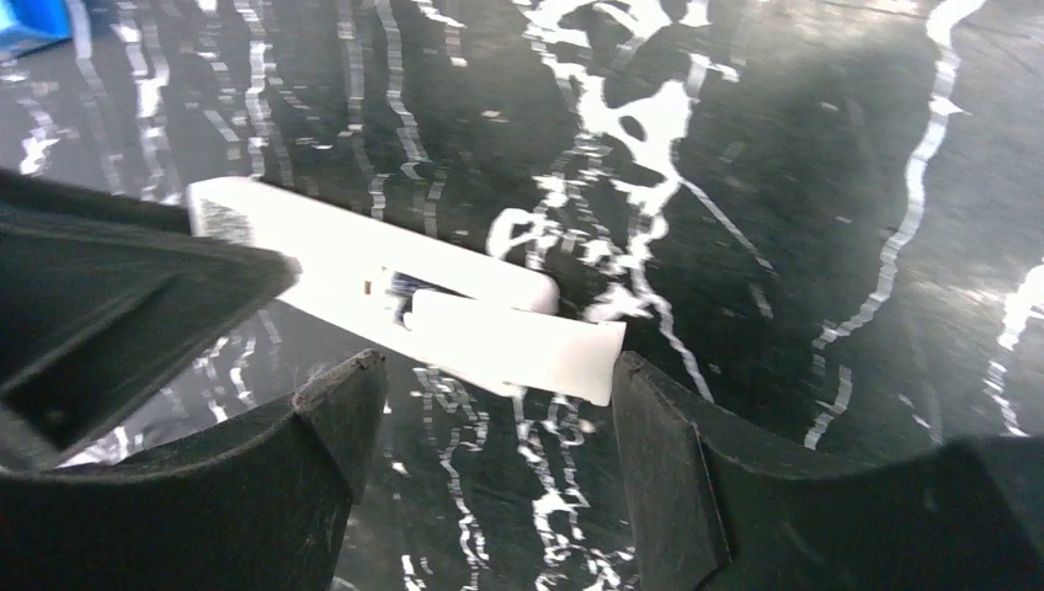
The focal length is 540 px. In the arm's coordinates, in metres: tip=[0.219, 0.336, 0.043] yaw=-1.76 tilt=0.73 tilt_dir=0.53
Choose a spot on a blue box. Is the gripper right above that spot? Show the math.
Blue box: pixel (44, 27)
Going straight down, the gripper lands at: (499, 360)
Gap right in the picture ≈ -0.243 m
Gap up in the picture ≈ 0.102 m
Picture right, in the arm's axes = (cos(yaw), sin(yaw)) = (cos(-1.76), sin(-1.76)) = (-0.188, -0.982)
Picture up, in the arm's axes = (-sin(yaw), cos(yaw)) = (0.982, -0.188)
Move = gap right * picture right + gap up * picture up = -0.243 * (-0.188, -0.982) + 0.102 * (0.982, -0.188) = (0.146, 0.219) m
Goal = tip + move = (0.219, 0.336) + (0.146, 0.219) = (0.365, 0.555) m
Distance to move = sqrt(0.146^2 + 0.219^2) = 0.263 m
Lined up (within 0.02 m)? 0.263 >= 0.02, so no
